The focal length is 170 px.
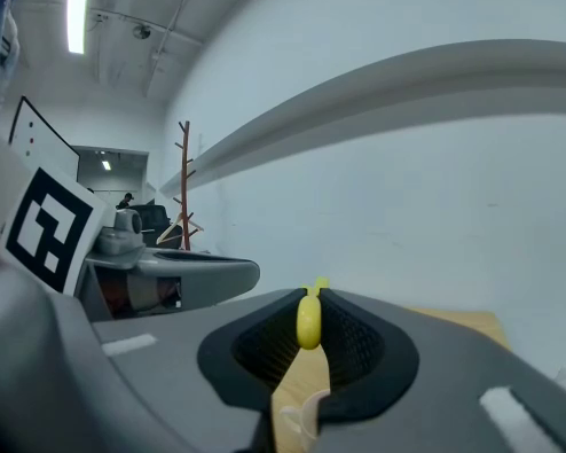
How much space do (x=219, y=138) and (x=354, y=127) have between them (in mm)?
749

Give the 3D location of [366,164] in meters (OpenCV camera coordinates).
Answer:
(0.276, -0.206, 0.512)

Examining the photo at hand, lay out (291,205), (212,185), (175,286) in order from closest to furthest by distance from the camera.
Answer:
(175,286) < (291,205) < (212,185)

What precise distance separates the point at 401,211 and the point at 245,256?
90.1 centimetres

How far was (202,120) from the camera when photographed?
1112mm

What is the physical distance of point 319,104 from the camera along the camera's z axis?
55.2cm

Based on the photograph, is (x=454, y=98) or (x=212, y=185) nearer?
(x=454, y=98)

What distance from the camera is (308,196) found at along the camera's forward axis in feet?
2.290

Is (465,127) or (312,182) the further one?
(312,182)

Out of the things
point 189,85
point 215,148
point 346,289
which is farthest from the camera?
point 189,85

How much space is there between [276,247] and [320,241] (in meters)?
0.266

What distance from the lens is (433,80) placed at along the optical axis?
294 millimetres

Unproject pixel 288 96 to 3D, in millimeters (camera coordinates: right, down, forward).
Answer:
(4, -463, 524)

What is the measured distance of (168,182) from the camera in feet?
6.787

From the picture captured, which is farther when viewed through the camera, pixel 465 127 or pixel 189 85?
pixel 189 85

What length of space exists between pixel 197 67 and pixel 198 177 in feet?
3.930

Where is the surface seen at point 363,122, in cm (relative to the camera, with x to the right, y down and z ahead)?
(27.2, -36.1, 48.9)

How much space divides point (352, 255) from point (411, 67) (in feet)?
2.106

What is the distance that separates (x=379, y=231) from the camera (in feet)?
1.677

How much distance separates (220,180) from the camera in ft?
4.052

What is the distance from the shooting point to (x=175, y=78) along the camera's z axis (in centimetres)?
206.6

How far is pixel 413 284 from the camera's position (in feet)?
1.476

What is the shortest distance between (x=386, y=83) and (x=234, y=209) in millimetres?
1040
